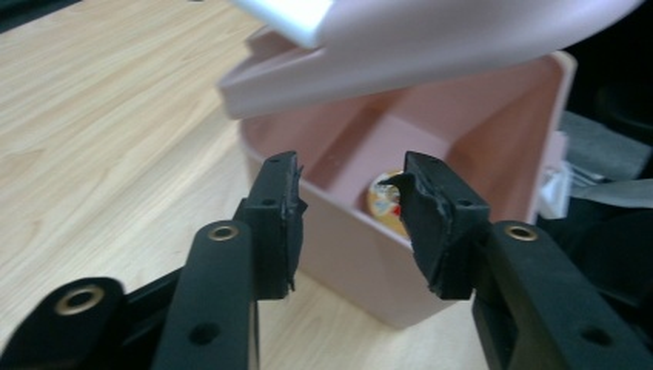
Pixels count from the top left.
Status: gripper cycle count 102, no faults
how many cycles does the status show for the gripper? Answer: 102 cycles
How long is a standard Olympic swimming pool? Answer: It's 50 metres long.
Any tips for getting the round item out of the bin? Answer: Come in from above through the opening and keep the fingers clear of the raised lid and the rim.
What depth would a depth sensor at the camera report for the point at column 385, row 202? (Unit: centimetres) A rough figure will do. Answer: 28
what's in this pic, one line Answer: A black two-finger gripper is in front of an open pink plastic bin with a small round item inside.
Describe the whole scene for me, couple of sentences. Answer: A pale pink plastic bin stands on a light wood-grain surface with its lid raised, and a round yellowish item sits inside. Two black gripper fingers reach in from the bottom of the frame. The right side of the background is mostly dark, with some grey material.
